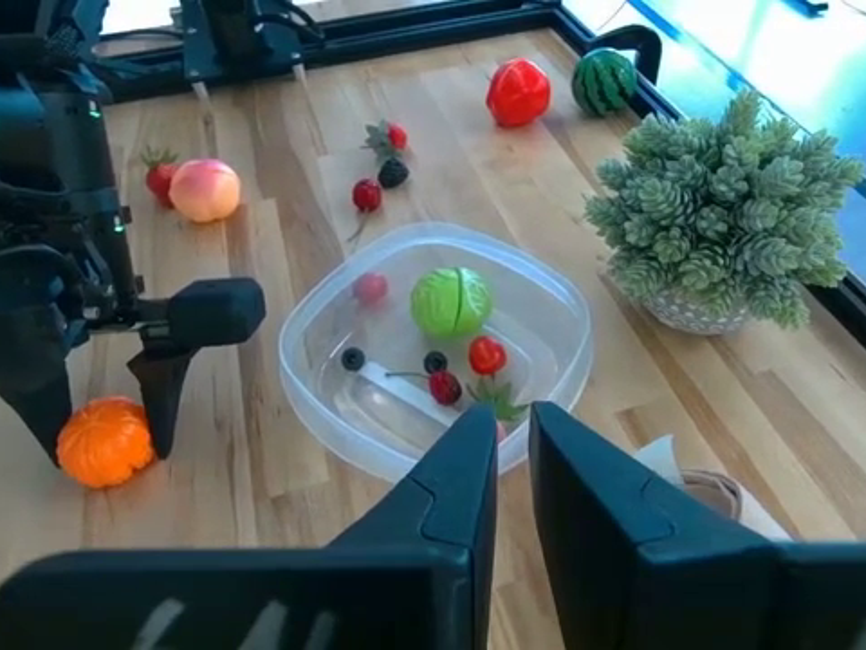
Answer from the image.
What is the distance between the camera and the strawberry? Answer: 496 mm
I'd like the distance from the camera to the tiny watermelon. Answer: 587 mm
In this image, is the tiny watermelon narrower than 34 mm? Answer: no
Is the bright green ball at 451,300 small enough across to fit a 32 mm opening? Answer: no
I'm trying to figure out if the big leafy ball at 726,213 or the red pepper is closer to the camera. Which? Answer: the big leafy ball
